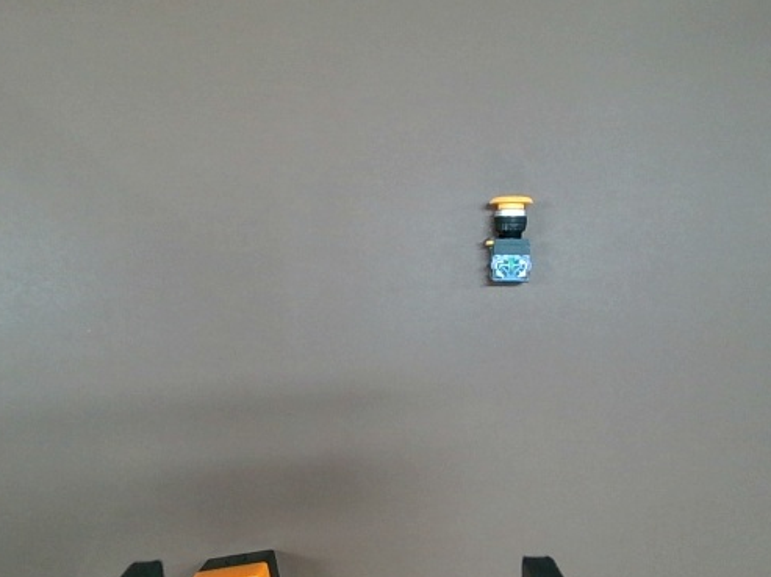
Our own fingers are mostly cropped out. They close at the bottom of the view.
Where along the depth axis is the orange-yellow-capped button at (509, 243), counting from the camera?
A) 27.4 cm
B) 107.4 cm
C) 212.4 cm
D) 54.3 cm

D

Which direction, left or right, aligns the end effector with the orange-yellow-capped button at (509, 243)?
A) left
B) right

B

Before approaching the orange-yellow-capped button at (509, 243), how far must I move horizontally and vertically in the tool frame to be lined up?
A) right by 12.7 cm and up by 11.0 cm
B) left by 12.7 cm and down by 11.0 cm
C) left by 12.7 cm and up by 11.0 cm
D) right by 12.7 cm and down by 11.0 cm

A

